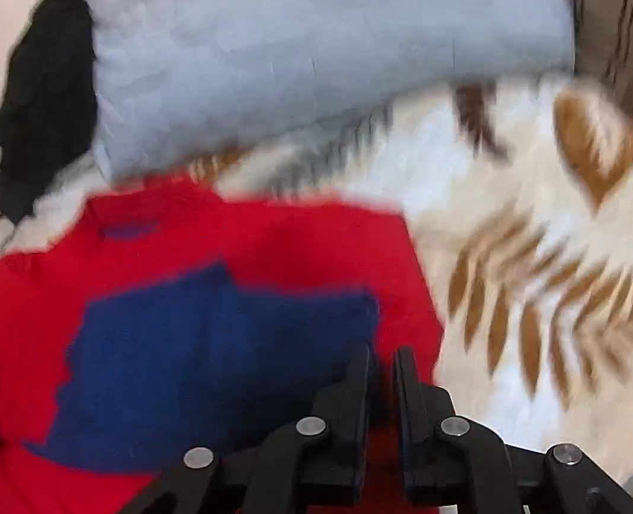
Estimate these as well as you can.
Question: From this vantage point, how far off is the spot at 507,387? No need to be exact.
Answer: 6 inches.

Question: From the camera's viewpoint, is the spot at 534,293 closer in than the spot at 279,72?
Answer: Yes.

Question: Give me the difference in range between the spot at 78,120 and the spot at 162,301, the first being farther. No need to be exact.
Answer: 9 inches.

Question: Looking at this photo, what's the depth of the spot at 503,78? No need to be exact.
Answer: 12 inches.

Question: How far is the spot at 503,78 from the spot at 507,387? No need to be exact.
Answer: 12 inches.

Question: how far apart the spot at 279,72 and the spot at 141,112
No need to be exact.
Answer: 5 inches.

